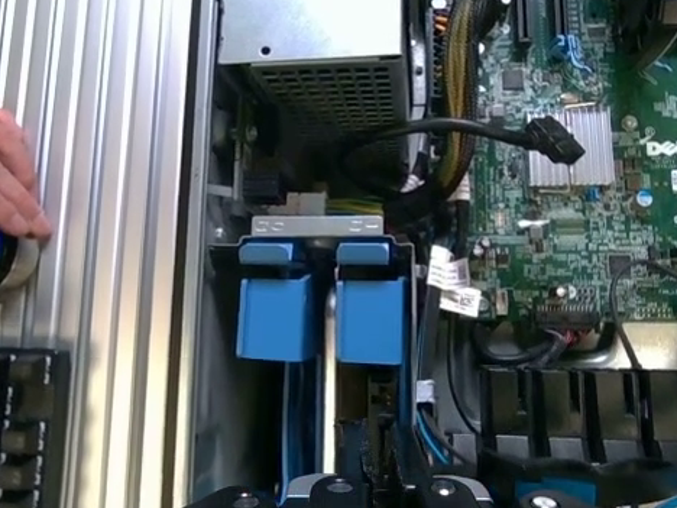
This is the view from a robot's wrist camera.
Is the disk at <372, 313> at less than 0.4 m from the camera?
Yes.

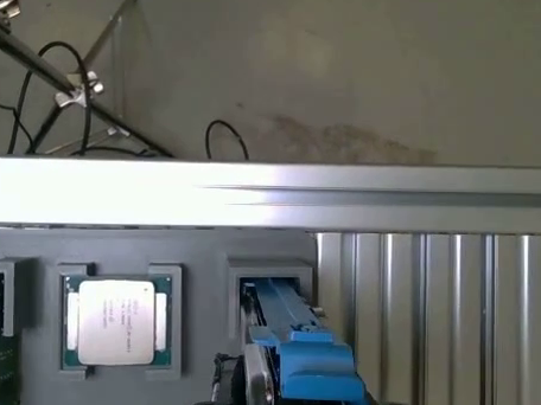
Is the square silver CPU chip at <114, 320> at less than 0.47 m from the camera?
Yes.

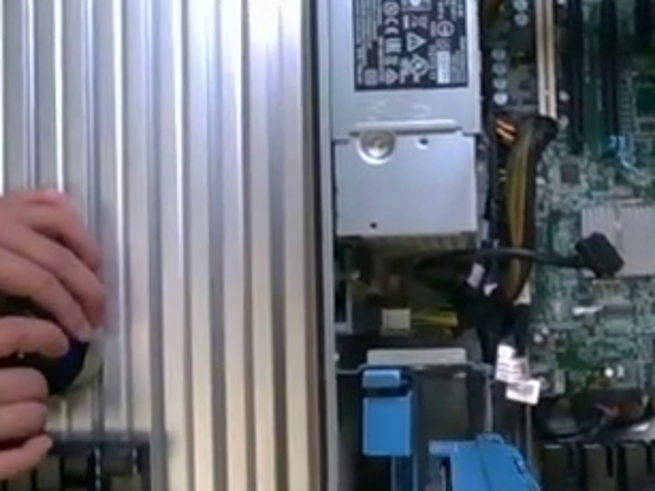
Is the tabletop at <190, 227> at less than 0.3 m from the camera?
No.

